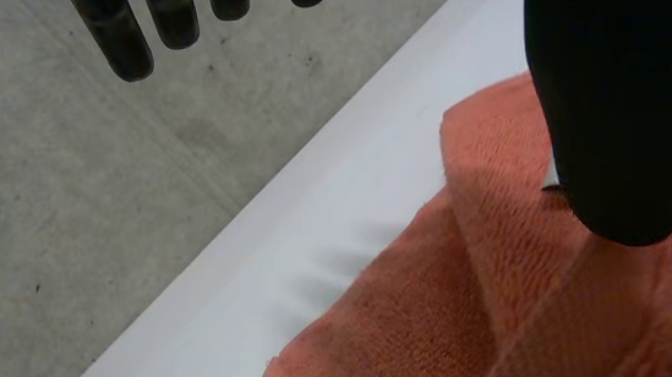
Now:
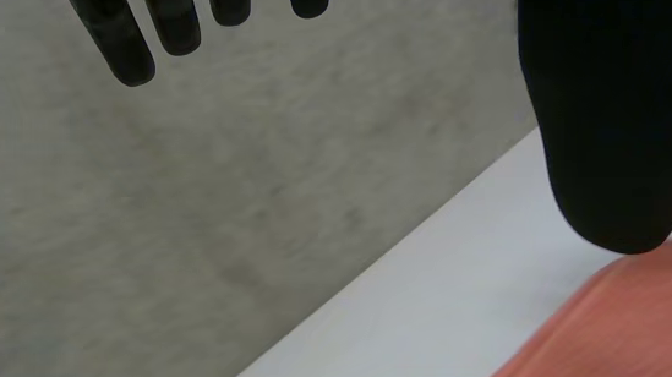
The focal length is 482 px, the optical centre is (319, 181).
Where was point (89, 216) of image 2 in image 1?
[12, 84]
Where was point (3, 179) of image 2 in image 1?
out of view
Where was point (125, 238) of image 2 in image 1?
[60, 105]
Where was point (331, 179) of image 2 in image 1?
[282, 22]
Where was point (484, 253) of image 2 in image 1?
[457, 52]
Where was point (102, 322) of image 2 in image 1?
[53, 199]
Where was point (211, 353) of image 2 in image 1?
[181, 219]
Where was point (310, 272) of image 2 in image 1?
[274, 124]
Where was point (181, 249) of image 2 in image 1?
[128, 112]
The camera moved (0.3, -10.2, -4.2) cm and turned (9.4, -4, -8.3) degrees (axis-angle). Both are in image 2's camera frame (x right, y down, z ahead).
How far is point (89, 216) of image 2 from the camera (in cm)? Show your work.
Match in image 1: (12, 84)
Lens distortion: small
With the camera's turn undone = (12, 84) rotated by (-9.4, 4, 8.3) degrees = (75, 128)
Parallax in y = 128 - 216 = -88 px
Pixels from centre = 128 - 181 = -53 px
Depth = (focal length · move down - pixels from centre · move ahead) / parallax = (482 · (-10.2) - (-53) · (-4.2)) / (-88) = (-4916.4 - 222.6) / (-88) = -5139 / (-88) = 58.4 cm
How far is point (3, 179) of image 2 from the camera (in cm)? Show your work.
Match in image 1: out of view, so can't triangulate
Depth ≈ 54.6 cm
